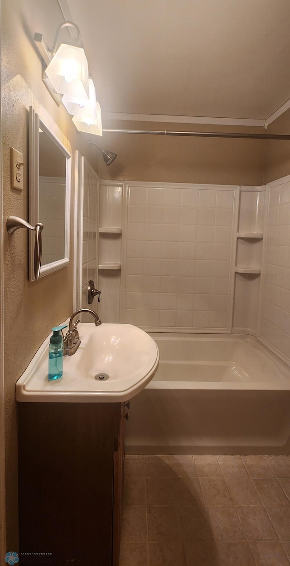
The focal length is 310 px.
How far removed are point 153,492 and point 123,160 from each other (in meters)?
2.30

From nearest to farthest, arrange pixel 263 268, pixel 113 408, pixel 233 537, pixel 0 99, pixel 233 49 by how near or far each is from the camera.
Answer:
pixel 0 99 < pixel 113 408 < pixel 233 537 < pixel 233 49 < pixel 263 268

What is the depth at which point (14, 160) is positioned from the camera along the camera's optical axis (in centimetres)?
85

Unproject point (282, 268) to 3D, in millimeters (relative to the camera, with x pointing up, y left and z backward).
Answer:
(108, -1002, -2242)

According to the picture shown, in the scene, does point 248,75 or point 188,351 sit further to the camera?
point 188,351

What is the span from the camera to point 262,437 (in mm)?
1894

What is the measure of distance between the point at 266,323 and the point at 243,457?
1029mm

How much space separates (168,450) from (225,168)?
2.17 meters

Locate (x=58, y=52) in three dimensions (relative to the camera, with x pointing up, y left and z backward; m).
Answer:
(0.77, 0.29, -1.03)

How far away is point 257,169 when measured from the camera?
2.59 m

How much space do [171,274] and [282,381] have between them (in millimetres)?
1189

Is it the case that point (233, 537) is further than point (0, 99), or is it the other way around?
point (233, 537)

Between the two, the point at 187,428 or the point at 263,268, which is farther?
the point at 263,268

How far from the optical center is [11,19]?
812 mm

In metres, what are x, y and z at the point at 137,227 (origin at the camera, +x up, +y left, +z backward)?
(0.47, 0.06, -2.59)

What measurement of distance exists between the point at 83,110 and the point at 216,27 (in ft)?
2.52

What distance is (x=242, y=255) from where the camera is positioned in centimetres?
267

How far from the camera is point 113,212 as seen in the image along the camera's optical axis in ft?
8.46

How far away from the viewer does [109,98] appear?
2.22 metres

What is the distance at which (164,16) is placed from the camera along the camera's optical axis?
1408mm

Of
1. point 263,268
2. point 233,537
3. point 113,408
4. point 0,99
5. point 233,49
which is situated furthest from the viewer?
point 263,268

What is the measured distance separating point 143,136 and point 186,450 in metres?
2.31

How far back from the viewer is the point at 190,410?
184cm
